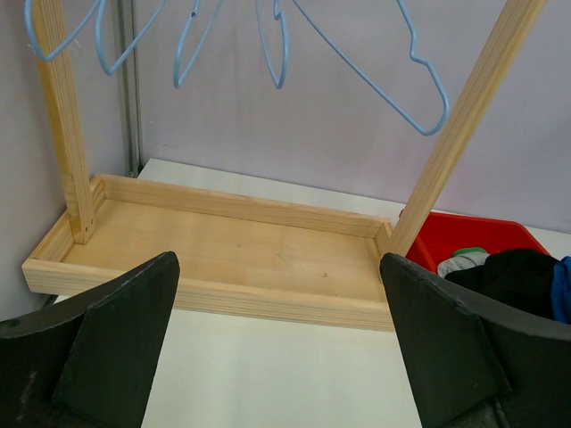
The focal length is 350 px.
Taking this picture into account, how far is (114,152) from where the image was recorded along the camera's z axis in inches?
27.56

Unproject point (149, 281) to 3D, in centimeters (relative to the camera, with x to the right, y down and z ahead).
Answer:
(-4.6, 2.1, 11.6)

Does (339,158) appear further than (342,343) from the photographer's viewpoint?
Yes

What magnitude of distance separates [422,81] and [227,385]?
2.097ft

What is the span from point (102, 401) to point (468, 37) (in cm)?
76.4

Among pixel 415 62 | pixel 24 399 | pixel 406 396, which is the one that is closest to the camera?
pixel 24 399

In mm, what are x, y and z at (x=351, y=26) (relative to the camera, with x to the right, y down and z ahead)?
(117, -343, 620)

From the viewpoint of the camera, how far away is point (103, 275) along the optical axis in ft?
1.520

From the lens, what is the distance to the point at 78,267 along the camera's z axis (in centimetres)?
46.4

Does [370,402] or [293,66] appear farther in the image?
[293,66]

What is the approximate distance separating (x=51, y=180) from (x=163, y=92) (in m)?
0.303

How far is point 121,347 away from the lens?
0.097m

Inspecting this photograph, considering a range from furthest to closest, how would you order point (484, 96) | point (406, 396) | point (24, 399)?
point (406, 396), point (484, 96), point (24, 399)

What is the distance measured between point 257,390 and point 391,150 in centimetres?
57.4

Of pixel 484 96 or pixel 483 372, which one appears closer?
pixel 483 372

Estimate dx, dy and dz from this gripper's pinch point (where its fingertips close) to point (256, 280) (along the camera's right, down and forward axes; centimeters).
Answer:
(-4.8, 8.4, 42.1)

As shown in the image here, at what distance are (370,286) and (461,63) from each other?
0.460m

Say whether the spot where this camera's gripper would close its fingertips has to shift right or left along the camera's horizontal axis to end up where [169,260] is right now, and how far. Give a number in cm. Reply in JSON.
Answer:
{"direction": "left", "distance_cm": 4.4}

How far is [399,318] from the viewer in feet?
0.426

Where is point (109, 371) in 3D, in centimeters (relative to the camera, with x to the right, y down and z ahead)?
(-4.6, 4.0, 9.0)

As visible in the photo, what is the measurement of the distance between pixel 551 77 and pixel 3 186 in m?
0.926

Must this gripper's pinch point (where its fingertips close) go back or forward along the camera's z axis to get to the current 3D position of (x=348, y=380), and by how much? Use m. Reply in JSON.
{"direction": "forward", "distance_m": 0.320}

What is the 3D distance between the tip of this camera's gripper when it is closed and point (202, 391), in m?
0.347

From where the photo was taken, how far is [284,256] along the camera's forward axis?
629mm

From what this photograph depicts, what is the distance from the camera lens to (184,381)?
16.77 inches

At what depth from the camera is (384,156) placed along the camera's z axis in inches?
31.09

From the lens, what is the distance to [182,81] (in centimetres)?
67.1
